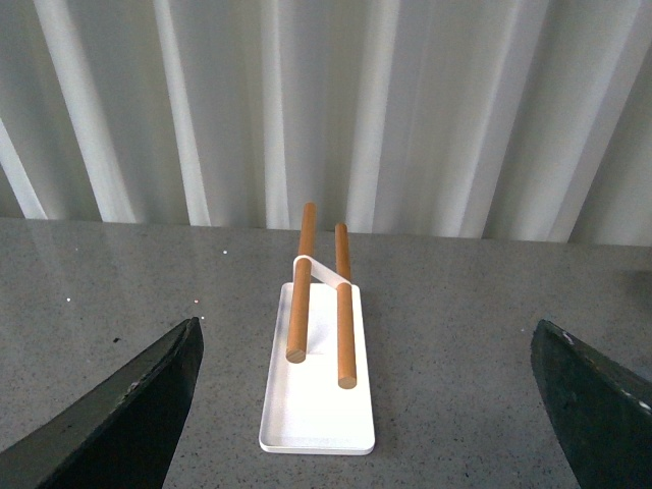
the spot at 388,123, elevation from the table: 8 inches
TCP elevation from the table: 11 inches
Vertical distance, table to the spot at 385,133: 7 inches
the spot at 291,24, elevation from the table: 13 inches
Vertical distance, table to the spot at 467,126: 8 inches
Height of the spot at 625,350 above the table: 0 inches
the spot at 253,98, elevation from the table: 9 inches
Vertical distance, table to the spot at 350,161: 5 inches
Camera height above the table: 14 inches
